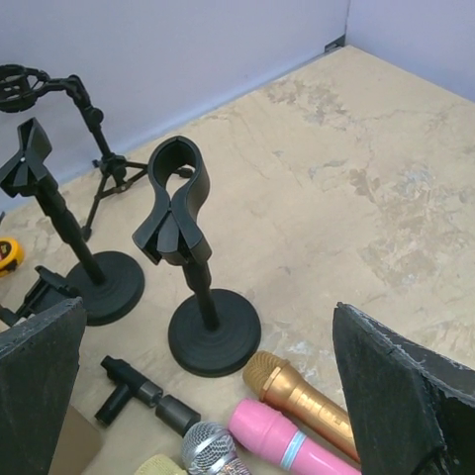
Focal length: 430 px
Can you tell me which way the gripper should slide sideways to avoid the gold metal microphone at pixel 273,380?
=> left
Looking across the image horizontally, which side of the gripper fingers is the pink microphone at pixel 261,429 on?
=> right
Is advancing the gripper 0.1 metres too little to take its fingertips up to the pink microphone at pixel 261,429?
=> No.
